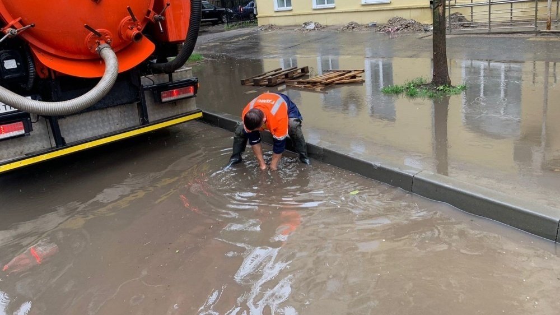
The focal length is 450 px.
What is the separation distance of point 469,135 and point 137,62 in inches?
153

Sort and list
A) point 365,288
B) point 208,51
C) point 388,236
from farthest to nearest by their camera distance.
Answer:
point 208,51 > point 388,236 > point 365,288

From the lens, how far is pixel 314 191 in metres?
4.53

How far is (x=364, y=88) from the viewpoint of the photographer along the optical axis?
8.02 meters

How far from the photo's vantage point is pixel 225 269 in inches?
135

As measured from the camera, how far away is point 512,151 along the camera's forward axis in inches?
183

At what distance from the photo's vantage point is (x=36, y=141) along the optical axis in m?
4.85

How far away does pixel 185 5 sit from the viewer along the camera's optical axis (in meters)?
5.52

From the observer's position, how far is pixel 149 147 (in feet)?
21.0

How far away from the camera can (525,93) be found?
21.8ft

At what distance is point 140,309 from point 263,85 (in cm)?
654

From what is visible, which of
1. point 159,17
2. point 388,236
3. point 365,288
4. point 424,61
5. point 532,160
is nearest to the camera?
point 365,288

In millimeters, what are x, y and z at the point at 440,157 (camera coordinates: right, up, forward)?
(1649, -3, 4676)

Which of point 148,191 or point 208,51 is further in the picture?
point 208,51

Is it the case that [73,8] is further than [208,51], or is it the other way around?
[208,51]

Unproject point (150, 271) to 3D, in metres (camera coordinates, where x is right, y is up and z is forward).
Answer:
(-0.99, -0.87, 3.48)

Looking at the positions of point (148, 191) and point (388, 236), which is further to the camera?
point (148, 191)

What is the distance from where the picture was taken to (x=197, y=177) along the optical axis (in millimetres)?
5180

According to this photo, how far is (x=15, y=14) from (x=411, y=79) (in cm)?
630

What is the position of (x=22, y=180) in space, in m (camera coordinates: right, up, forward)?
(-3.10, -0.27, 5.49)

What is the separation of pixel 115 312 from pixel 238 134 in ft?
9.01

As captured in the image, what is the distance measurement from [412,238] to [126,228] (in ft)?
8.27

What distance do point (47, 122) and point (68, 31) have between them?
3.34ft
